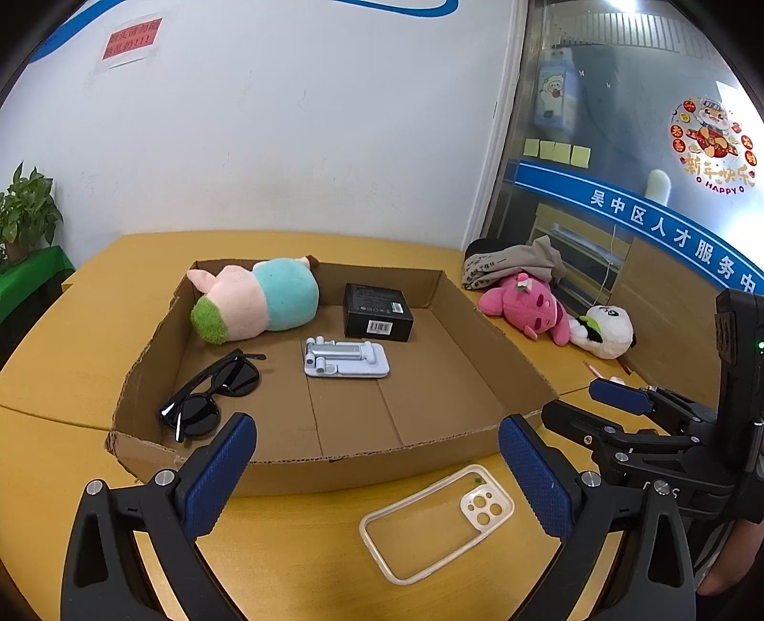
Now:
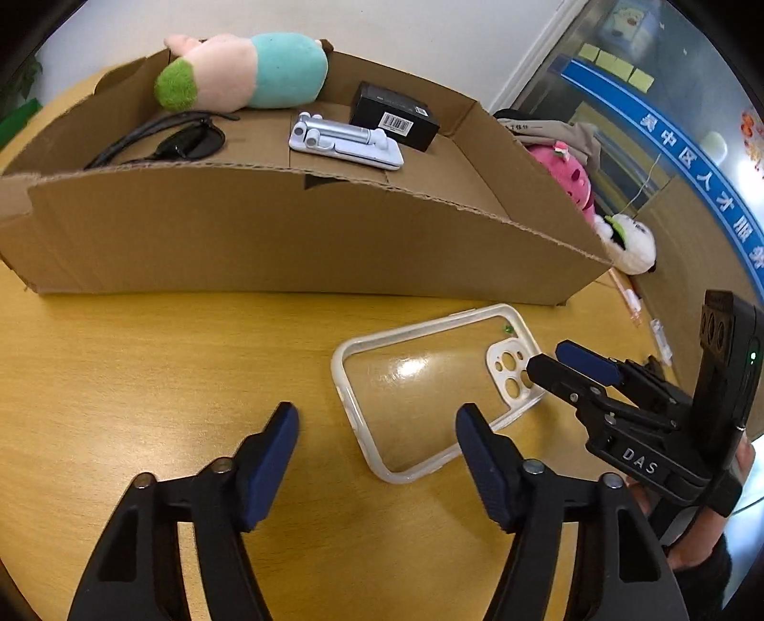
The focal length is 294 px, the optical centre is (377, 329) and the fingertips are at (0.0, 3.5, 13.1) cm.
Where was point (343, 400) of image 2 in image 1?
[368, 546]
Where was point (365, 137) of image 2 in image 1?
[358, 354]
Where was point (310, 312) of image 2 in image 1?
[341, 501]
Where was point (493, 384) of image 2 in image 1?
[467, 520]
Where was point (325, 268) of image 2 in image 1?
[347, 481]
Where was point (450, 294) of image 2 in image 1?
[434, 468]
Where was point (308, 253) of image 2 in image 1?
[336, 478]
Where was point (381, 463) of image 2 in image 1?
[393, 576]
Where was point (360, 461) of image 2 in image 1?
[379, 577]
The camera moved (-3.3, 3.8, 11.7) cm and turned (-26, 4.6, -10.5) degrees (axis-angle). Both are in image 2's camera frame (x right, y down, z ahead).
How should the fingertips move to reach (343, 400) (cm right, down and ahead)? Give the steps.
Same point in image 1: (368, 546)
Lens distortion: too large to triangulate
Depth by eye ≈ 13.1 cm
Right of the camera = (x − centre x) × depth / focal length = (343 − 377) × 13.1 / 294 = -1.5 cm
Down from the camera = (y − centre y) × depth / focal length = (400 − 329) × 13.1 / 294 = 3.2 cm
From the fingertips = (right, down, depth) − fingertips = (-1.5, 3.2, 13.1) − (0.0, 3.5, 13.1) = (-1.5, -0.3, 0.0) cm
Between the fingers? yes
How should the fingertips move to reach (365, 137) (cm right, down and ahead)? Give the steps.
Same point in image 1: (358, 354)
Lens distortion: too large to triangulate
Depth by eye ≈ 23.4 cm
Right of the camera ≈ -1.1 cm
Down from the camera ≈ -18.0 cm
From the fingertips = (right, down, depth) − fingertips = (-1.1, -18.0, 23.4) − (0.0, 3.5, 13.1) = (-1.1, -21.5, 10.3) cm
Between the fingers? no
